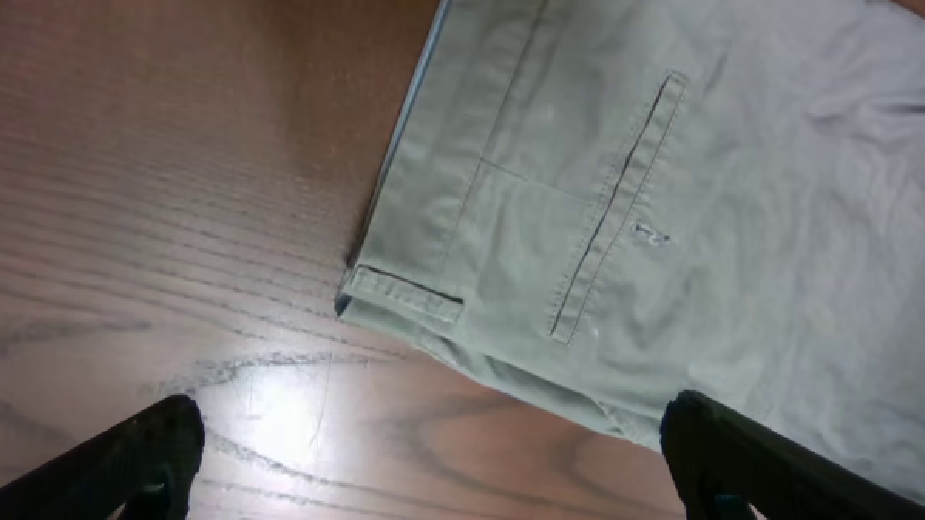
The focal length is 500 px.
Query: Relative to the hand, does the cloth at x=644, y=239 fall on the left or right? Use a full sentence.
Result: In the photo, the cloth at x=644, y=239 is found to the right of the gripper.
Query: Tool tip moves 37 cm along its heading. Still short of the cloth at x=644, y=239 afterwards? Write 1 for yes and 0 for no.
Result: 0
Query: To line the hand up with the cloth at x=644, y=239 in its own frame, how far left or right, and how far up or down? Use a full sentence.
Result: In the gripper frame, pointing the fingers straight at the cloth at x=644, y=239 calls for a shift of 10.3 cm right and 3.5 cm down.
